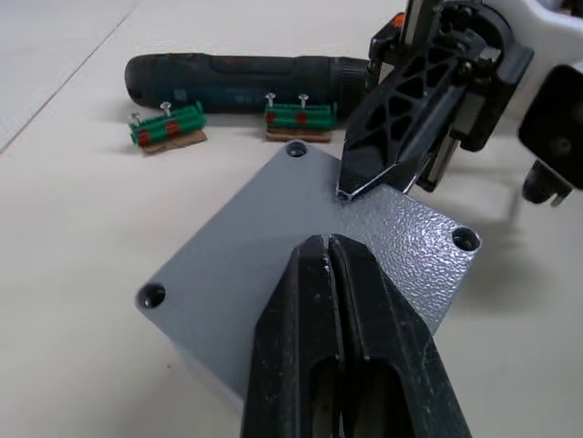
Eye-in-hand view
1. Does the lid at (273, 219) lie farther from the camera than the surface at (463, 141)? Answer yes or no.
No
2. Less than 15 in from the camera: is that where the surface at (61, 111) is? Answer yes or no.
Yes
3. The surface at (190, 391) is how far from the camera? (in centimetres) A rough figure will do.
13 cm, roughly.
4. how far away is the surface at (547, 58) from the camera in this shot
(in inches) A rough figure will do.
Close to 6 in.
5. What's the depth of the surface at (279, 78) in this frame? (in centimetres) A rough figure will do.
Somewhere near 23 cm.
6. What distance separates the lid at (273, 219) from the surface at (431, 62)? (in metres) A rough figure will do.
roughly 0.09 m
